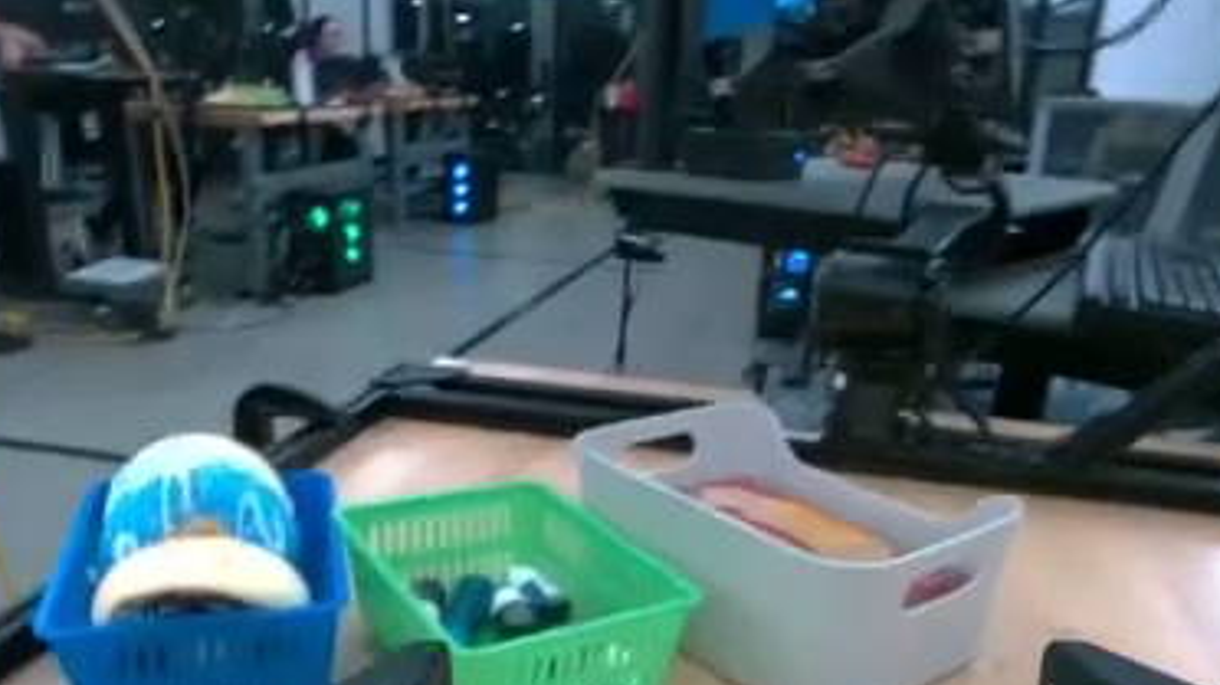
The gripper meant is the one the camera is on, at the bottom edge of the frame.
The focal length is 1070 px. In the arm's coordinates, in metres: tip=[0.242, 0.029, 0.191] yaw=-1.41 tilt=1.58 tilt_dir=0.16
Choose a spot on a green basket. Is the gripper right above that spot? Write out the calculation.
Green basket: pixel (552, 680)
Going straight down, the gripper lands: below the image
Offset right in the image ≈ -0.040 m
Offset up in the image ≈ 0.276 m
Image right, in the arm's axes = (cos(yaw), sin(yaw)) = (cos(-1.41), sin(-1.41)) = (0.160, -0.987)
Image up, in the arm's axes = (-sin(yaw), cos(yaw)) = (0.987, 0.160)
Move = offset right * image right + offset up * image up = -0.040 * (0.160, -0.987) + 0.276 * (0.987, 0.160) = (0.266, 0.084) m
Target = tip + move = (0.242, 0.029) + (0.266, 0.084) = (0.508, 0.113) m
Length of the move = sqrt(0.266^2 + 0.084^2) = 0.279 m
Lined up (within 0.02 m)? 0.279 >= 0.02, so no
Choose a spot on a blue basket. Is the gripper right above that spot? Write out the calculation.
Blue basket: pixel (211, 666)
Going straight down, the gripper lands: below the image
Offset right in the image ≈ -0.173 m
Offset up in the image ≈ 0.269 m
Image right, in the arm's axes = (cos(yaw), sin(yaw)) = (cos(-1.41), sin(-1.41)) = (0.160, -0.987)
Image up, in the arm's axes = (-sin(yaw), cos(yaw)) = (0.987, 0.160)
Move = offset right * image right + offset up * image up = -0.173 * (0.160, -0.987) + 0.269 * (0.987, 0.160) = (0.238, 0.214) m
Target = tip + move = (0.242, 0.029) + (0.238, 0.214) = (0.480, 0.243) m
Length of the move = sqrt(0.238^2 + 0.214^2) = 0.320 m
Lined up (within 0.02 m)? 0.320 >= 0.02, so no
